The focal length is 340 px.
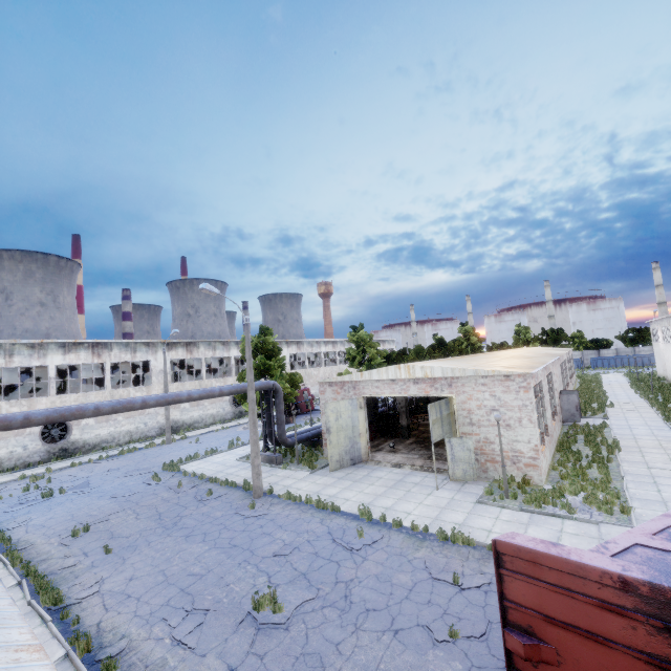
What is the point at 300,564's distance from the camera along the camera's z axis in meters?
10.6

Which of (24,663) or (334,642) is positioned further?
(334,642)

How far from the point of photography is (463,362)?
68.5ft

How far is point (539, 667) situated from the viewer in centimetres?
520

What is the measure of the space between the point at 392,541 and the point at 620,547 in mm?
7855

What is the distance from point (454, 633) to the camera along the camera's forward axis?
7.39 meters

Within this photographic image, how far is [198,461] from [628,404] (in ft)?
123

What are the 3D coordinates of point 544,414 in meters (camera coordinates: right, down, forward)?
(11.66, 4.41, 18.70)

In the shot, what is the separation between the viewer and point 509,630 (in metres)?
5.43

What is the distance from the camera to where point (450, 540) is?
36.9 feet

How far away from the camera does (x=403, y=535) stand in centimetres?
1184

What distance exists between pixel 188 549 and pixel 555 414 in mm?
23860

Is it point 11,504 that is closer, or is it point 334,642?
point 334,642

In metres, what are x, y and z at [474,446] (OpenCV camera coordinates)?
(6.92, 5.51, 16.70)

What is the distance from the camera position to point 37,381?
48406mm

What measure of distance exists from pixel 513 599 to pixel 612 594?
4.73 feet

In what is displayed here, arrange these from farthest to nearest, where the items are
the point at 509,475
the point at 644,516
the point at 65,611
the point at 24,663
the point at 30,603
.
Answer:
the point at 509,475
the point at 644,516
the point at 30,603
the point at 65,611
the point at 24,663

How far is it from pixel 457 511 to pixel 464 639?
621 cm

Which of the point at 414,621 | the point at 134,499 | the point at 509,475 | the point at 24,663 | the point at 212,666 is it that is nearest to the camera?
the point at 24,663

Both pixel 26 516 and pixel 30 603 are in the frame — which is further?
pixel 26 516

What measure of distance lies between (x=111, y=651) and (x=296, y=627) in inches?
168

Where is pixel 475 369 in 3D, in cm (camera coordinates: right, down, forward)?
(687, 167, 1647)

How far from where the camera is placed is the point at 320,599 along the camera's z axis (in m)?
9.01
